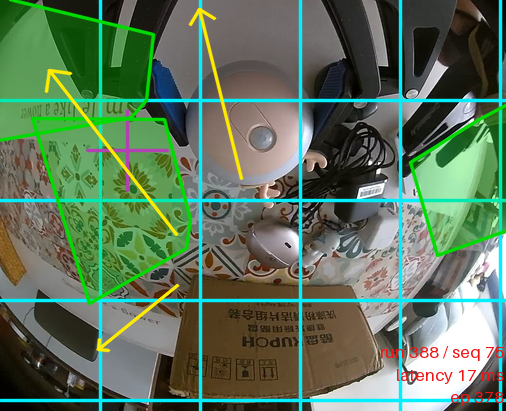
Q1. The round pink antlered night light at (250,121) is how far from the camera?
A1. It's about 3.3 inches away.

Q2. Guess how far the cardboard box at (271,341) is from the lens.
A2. About 6.1 inches from the camera.

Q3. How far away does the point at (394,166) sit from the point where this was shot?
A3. 7.0 inches or so.

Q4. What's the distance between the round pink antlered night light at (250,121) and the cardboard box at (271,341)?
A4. 7.7 inches

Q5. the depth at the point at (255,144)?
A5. Estimated at 3.5 inches.

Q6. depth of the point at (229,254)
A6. Around 8.6 inches.

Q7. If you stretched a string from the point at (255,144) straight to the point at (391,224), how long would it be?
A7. About 7.2 inches.

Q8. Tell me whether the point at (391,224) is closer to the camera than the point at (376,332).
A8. yes

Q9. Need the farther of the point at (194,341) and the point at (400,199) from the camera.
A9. the point at (400,199)

